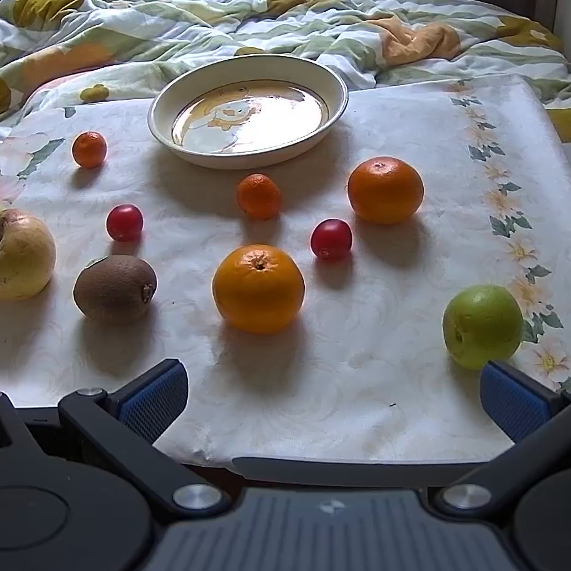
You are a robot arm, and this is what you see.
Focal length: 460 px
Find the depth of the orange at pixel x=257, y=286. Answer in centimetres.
27.1 centimetres
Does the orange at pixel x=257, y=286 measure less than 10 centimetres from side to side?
yes
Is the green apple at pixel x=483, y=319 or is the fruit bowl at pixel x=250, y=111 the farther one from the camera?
the fruit bowl
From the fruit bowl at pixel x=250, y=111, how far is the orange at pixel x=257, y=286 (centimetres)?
25.8 centimetres
